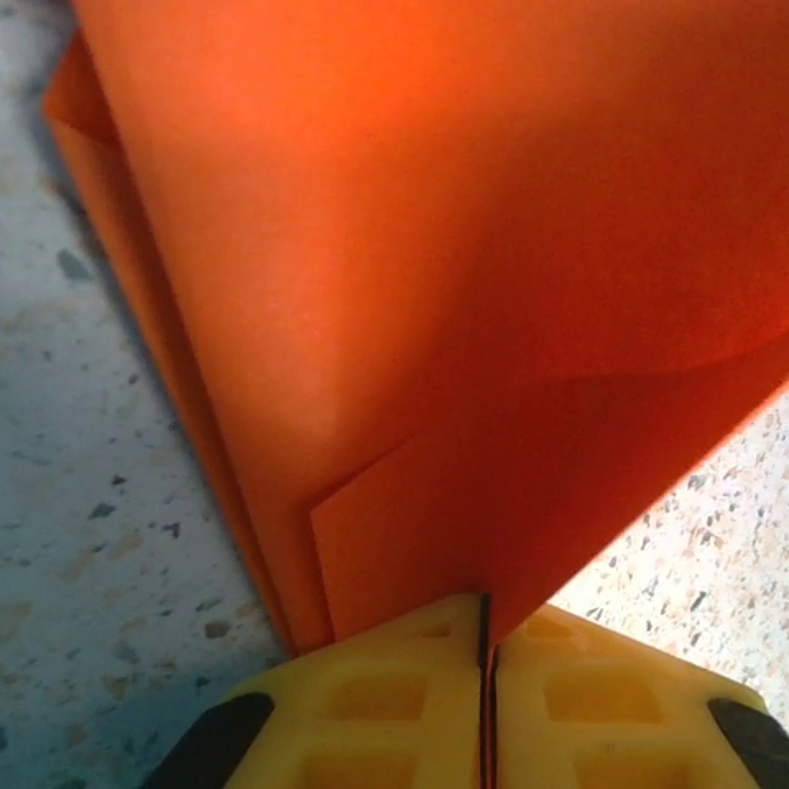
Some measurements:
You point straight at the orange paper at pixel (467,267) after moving 0 cm left and 5 cm up.
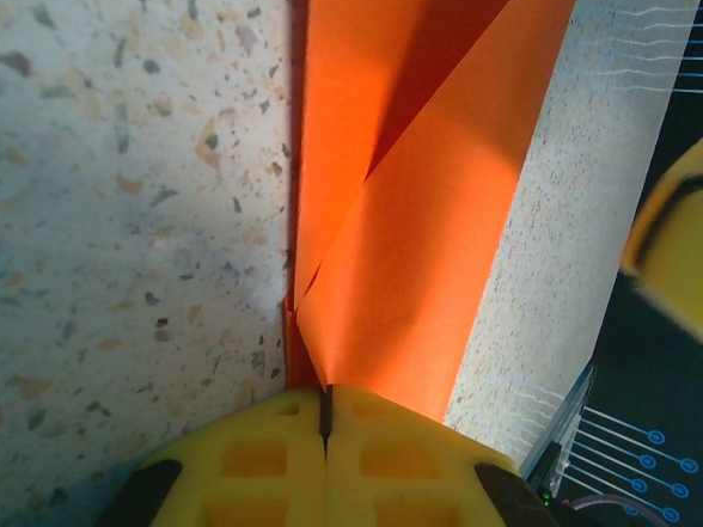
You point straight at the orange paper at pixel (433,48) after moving 2 cm right and 6 cm up.
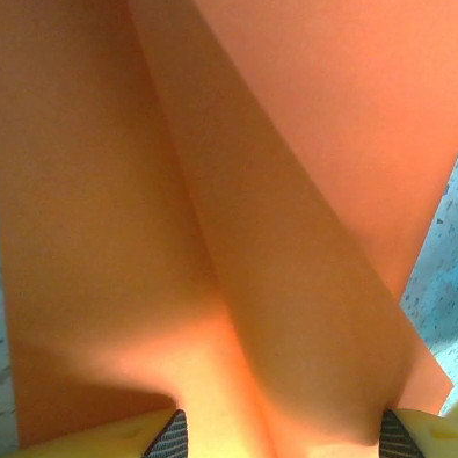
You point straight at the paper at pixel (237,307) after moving 1 cm left and 3 cm up.
